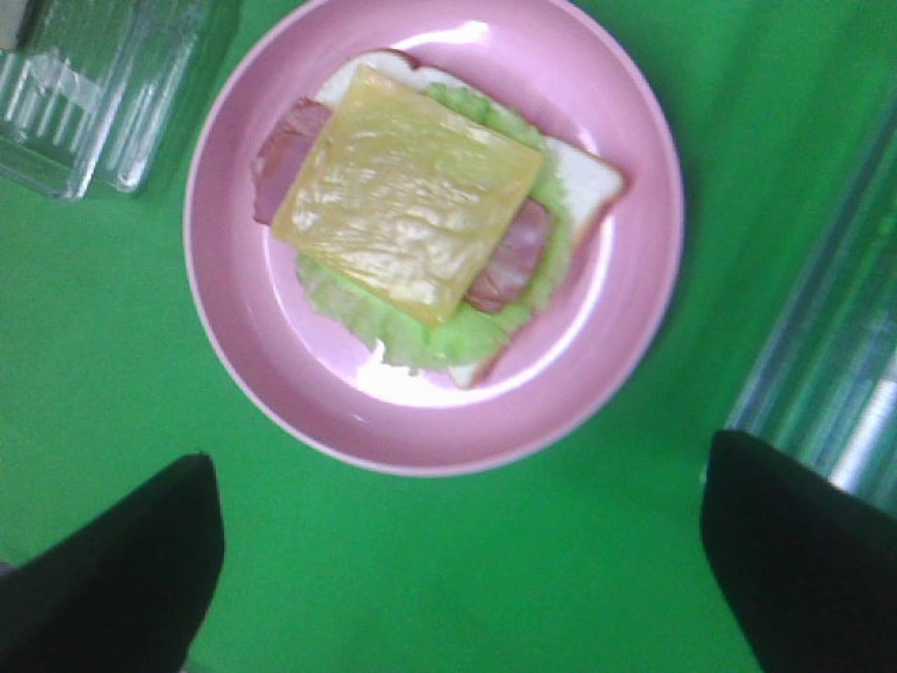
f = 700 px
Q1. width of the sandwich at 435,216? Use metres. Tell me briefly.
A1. Just about 0.139m.

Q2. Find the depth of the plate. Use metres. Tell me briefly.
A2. The depth is 0.291m.

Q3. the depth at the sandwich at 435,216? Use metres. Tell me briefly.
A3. Depth: 0.282m.

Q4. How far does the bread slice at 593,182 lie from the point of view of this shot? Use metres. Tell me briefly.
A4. It's about 0.272m away.

